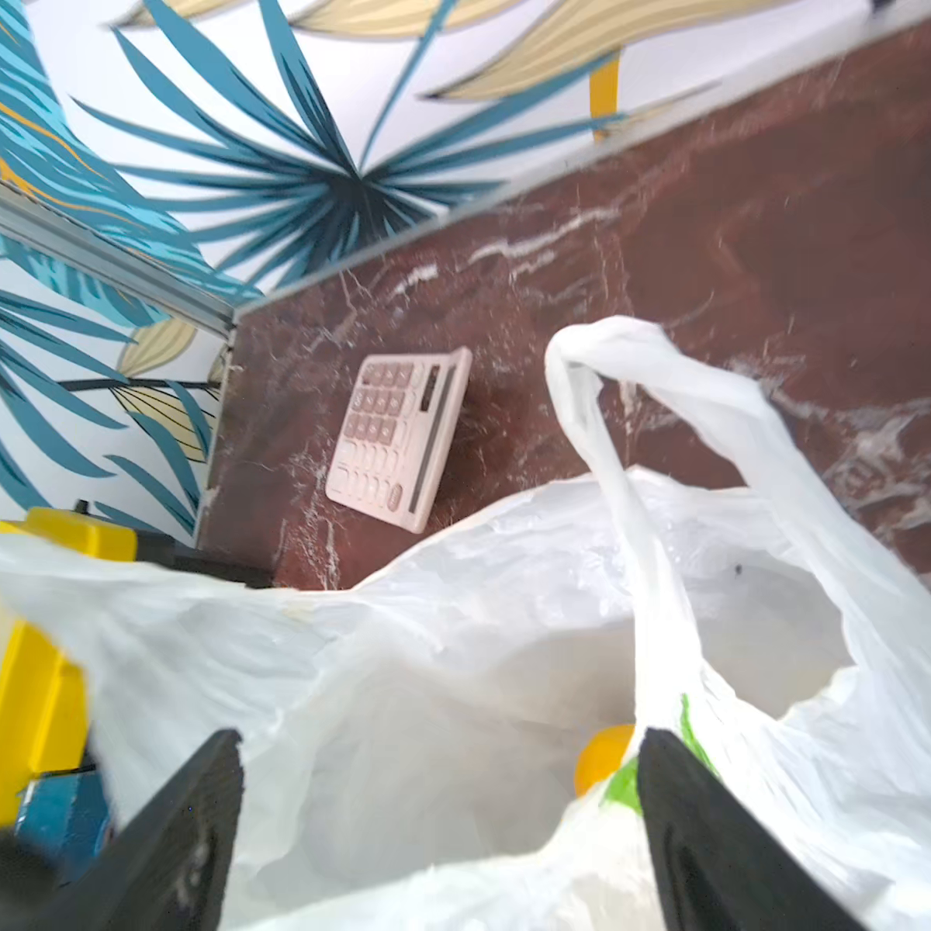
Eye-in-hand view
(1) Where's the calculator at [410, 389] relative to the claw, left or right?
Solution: Left.
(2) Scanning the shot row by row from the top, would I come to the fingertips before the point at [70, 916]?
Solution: Yes.
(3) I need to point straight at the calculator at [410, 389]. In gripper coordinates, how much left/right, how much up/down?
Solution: Left 23 mm; down 44 mm.
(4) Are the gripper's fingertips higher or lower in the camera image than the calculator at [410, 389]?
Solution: Lower.
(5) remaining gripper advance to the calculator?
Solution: 310 mm.
